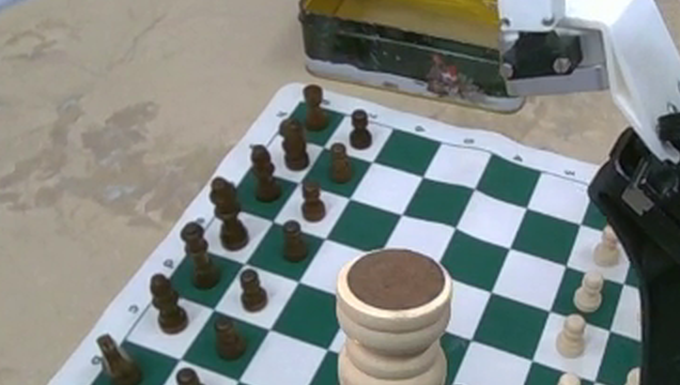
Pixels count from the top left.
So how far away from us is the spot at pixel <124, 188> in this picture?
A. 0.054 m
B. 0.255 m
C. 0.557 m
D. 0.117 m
C
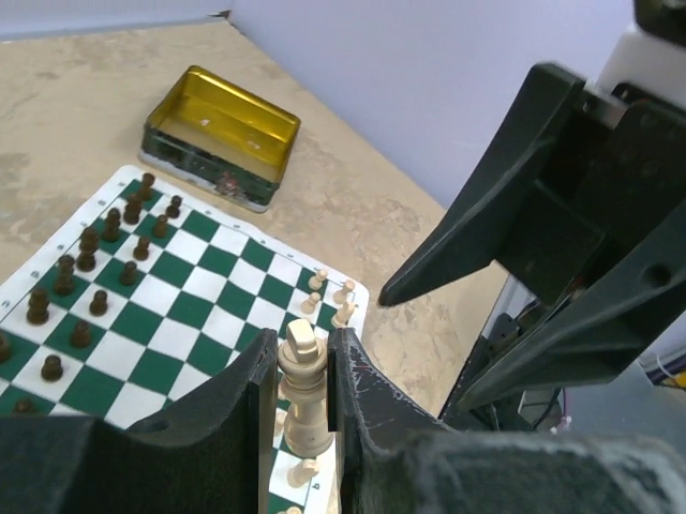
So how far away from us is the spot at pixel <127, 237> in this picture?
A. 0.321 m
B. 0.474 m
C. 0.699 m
B
